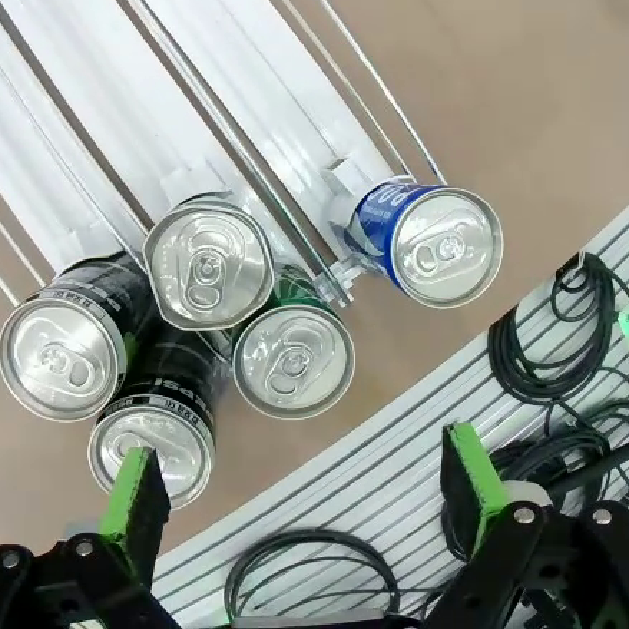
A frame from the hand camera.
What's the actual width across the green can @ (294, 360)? 5 cm, roughly.
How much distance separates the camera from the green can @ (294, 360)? Roughly 21 cm.
